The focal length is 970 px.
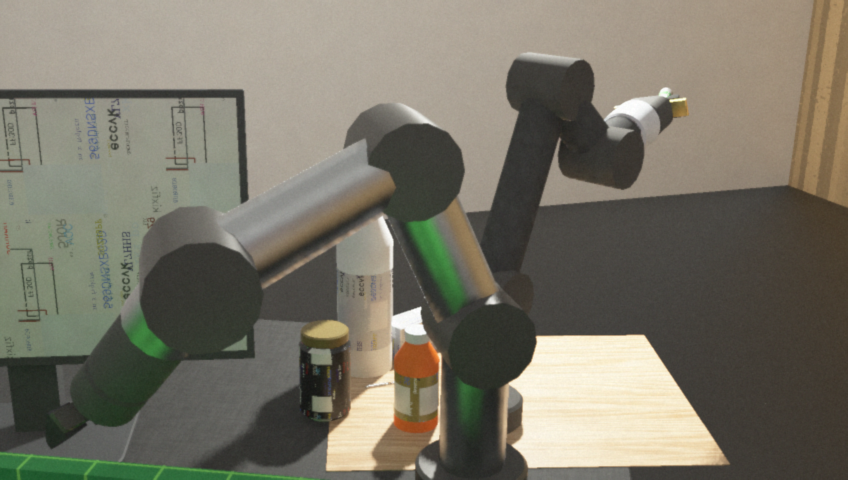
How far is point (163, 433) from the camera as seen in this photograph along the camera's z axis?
1.188 metres

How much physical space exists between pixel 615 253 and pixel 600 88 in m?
0.929

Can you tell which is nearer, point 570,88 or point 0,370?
point 570,88

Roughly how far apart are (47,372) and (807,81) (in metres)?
4.430

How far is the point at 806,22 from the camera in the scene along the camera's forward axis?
473.0cm

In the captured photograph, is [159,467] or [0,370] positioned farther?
[0,370]

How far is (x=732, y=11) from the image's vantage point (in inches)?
180.06

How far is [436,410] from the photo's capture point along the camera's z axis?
1204mm

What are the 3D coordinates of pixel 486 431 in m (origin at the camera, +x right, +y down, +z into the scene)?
(0.066, 0.201, 1.022)

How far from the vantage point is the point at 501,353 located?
3.213 feet

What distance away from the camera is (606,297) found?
3.457 metres

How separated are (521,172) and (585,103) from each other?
11.5 cm

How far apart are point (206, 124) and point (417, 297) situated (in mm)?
2392

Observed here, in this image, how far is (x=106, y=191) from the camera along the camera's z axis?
107.6 centimetres

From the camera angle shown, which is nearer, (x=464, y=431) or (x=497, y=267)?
(x=464, y=431)

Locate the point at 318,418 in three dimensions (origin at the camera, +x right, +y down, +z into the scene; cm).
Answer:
(-13.1, 22.2, 121.2)

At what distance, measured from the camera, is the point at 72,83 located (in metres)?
3.708
